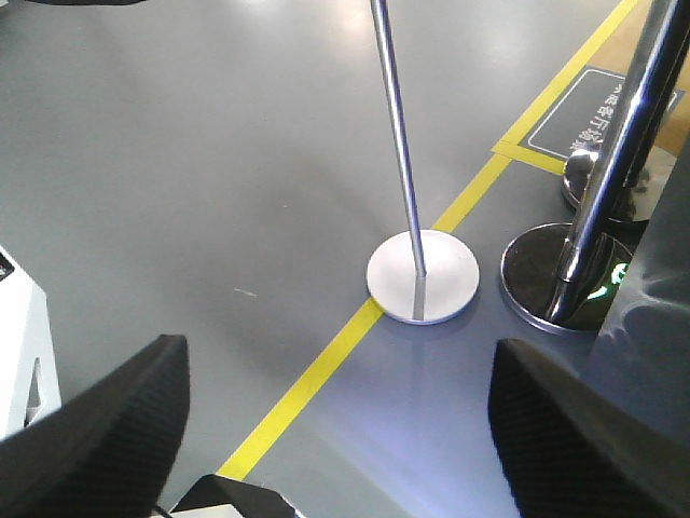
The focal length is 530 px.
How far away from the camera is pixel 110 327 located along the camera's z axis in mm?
1380

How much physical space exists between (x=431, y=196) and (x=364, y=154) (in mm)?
263

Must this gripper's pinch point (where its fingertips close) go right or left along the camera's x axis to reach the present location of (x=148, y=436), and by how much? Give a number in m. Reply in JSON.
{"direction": "left", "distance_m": 0.035}

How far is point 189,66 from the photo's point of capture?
216.6 centimetres

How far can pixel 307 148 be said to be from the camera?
5.602 feet

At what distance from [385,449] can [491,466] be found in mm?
206

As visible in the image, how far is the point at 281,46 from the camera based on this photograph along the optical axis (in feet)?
7.00

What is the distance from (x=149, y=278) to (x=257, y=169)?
1.545ft

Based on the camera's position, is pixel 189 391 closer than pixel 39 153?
Yes

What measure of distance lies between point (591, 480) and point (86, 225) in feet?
5.88

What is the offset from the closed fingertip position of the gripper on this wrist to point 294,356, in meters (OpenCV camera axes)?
(-0.121, 0.232, 1.115)

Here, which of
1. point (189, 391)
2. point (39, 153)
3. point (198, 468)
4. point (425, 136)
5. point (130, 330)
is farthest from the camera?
point (39, 153)

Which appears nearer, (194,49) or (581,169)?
(581,169)

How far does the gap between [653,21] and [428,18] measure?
4.835 feet

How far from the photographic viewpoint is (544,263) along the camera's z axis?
125.2 cm

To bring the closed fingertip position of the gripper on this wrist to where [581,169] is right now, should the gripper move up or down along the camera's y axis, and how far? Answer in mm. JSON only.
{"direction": "up", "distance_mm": 228}

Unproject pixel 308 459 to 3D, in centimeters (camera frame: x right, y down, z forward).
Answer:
(-7.8, 44.1, 109.4)

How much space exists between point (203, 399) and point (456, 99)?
123.1 centimetres

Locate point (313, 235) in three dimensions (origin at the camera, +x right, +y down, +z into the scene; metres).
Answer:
(-0.094, -0.022, 1.476)

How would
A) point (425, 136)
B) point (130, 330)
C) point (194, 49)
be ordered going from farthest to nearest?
point (194, 49), point (425, 136), point (130, 330)

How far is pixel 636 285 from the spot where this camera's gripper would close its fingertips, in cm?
71.1

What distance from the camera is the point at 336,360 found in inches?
48.22

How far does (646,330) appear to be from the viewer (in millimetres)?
745

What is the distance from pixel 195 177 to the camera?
67.26 inches

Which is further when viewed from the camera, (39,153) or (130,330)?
(39,153)

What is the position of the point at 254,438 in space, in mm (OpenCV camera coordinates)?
(-195, 413, 1131)

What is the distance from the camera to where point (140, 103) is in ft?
6.74
